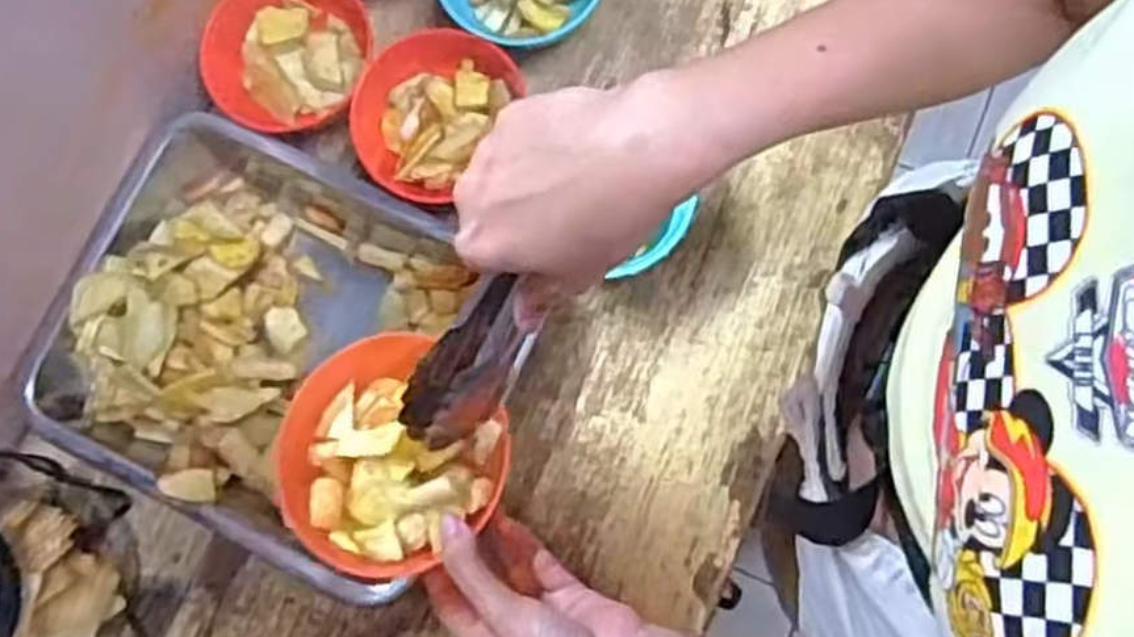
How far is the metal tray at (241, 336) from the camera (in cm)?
62.0
